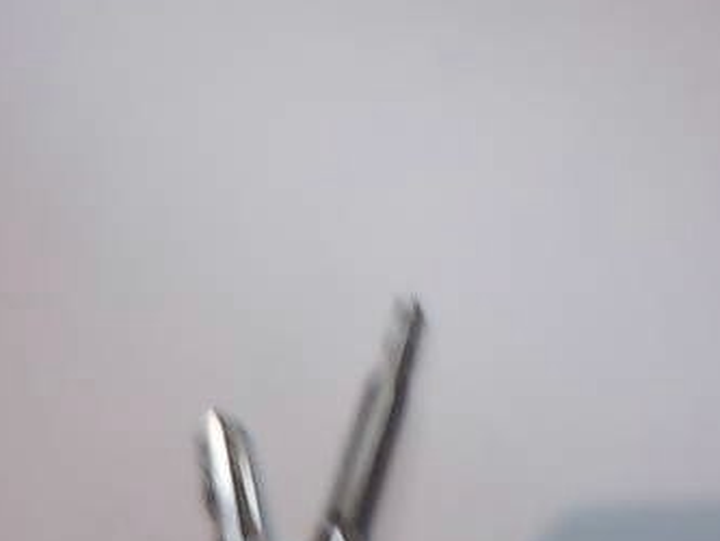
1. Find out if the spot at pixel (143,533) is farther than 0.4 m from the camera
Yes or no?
No.
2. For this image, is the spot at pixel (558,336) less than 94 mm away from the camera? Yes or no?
No.
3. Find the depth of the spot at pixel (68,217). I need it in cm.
20.3
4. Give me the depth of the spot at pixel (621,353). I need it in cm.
15.5
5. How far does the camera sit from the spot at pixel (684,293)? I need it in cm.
15.7
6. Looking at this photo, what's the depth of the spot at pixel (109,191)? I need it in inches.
8.0
